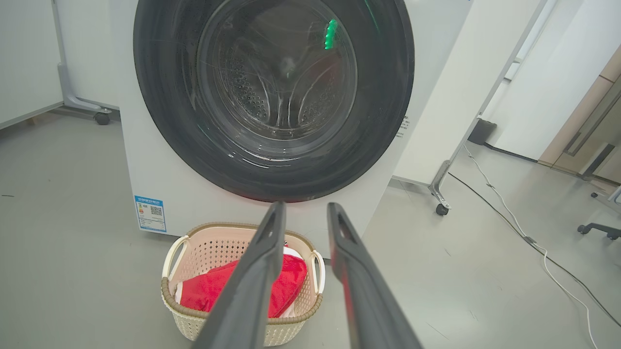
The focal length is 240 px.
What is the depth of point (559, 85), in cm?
254.1
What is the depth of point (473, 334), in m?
0.626
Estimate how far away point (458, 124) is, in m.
1.060
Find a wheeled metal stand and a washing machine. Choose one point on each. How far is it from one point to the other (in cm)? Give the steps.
Wheeled metal stand: pixel (72, 101), depth ≈ 98.9 cm
Washing machine: pixel (274, 90), depth ≈ 47.2 cm
Offset in the image plane ≈ 99.7 cm
Depth offset = 98.9 − 47.2 = 51.7 cm
Straight-line distance = √(offset in the image plane² + depth offset²) = √(99.7² + 51.7²) = 112.3 cm
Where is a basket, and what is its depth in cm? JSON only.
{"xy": [214, 243], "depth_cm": 53.5}
